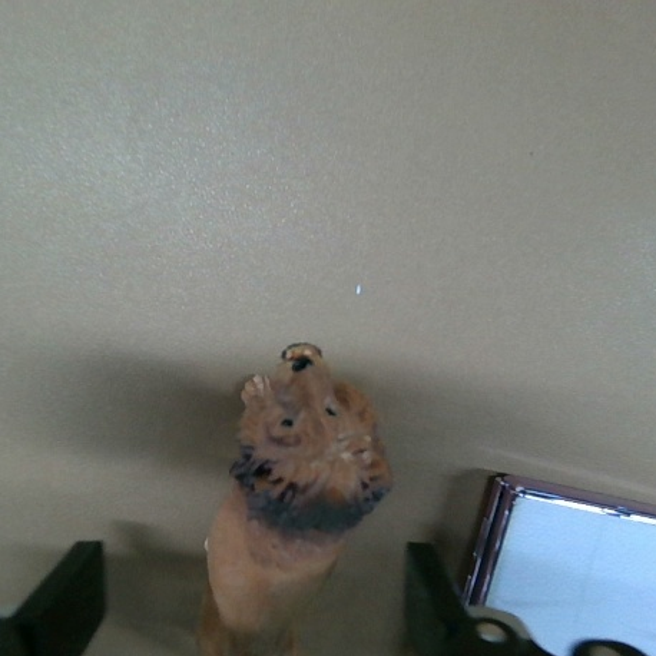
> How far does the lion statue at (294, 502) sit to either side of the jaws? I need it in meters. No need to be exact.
Right: 0.01 m
